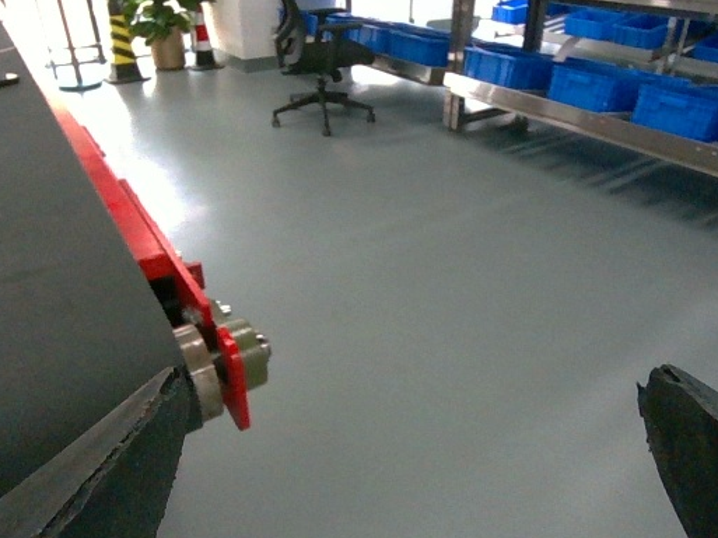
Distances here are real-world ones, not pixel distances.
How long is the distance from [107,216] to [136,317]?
20.9 cm

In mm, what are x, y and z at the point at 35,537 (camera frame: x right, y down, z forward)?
(-36, 30, 63)

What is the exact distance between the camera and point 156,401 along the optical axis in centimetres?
8.8

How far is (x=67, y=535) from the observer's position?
6.6cm

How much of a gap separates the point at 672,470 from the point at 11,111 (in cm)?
114.1

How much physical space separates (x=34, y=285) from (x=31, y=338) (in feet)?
0.27

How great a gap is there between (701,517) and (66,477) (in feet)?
0.30

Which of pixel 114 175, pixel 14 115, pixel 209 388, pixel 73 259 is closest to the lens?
pixel 209 388

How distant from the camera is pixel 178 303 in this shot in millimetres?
553

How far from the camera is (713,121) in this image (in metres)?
2.15

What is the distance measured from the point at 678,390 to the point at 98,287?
1.679 feet

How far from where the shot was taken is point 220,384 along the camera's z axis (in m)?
0.47

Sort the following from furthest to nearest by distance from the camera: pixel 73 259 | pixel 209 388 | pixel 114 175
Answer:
pixel 114 175 > pixel 73 259 > pixel 209 388

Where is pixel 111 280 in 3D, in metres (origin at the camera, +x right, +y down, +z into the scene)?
(-0.230, 0.011, 0.522)

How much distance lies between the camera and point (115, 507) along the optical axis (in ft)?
0.25

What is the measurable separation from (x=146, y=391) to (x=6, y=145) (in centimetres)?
91.9

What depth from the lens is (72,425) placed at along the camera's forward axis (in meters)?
0.40

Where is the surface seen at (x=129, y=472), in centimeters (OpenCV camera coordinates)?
(-3.2, 2.8, 7.9)

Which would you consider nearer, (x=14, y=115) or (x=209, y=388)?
(x=209, y=388)

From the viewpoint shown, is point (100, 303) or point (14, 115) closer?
point (100, 303)

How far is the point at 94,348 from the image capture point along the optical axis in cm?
44.6

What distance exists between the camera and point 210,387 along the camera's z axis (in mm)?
459
